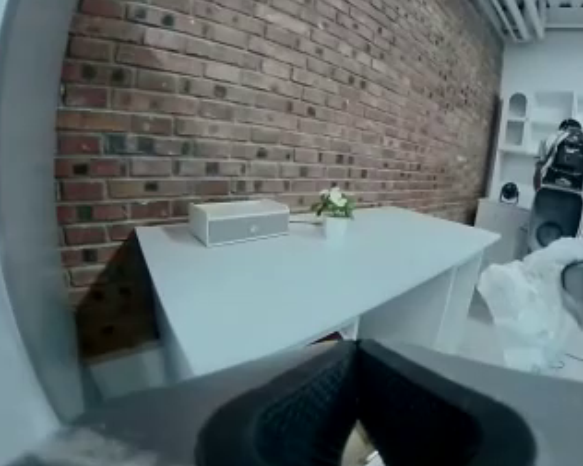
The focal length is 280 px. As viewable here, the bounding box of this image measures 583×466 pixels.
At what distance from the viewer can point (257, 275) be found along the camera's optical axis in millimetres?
561

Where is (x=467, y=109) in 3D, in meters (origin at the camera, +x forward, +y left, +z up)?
(1.767, -1.376, 0.977)

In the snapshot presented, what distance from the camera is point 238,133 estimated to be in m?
0.851

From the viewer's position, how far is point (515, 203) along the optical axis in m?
1.944

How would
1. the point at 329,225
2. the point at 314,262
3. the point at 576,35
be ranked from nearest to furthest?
the point at 314,262, the point at 329,225, the point at 576,35

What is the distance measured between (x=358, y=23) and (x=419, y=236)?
37.01 inches

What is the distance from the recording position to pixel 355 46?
99.4 cm

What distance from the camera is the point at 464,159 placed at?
192.6 centimetres

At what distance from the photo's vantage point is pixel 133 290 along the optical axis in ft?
2.626

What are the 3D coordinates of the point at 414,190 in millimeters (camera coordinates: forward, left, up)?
(1566, -747, 254)

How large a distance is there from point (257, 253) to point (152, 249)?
24.2cm

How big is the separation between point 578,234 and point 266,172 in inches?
62.85

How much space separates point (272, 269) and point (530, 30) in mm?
3156

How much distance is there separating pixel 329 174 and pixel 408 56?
0.834 m

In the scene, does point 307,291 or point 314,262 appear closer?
point 307,291

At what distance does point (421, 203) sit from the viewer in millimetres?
1668

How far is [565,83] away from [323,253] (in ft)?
9.938

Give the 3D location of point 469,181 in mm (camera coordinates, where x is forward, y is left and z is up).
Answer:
(2115, -1582, 443)

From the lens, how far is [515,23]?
1.541 m

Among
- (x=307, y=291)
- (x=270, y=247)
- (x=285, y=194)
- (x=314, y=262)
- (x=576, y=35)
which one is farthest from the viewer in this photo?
(x=576, y=35)

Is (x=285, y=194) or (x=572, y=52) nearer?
(x=285, y=194)

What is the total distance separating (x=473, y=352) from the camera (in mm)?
1285

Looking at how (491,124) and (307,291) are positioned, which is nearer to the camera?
(307,291)
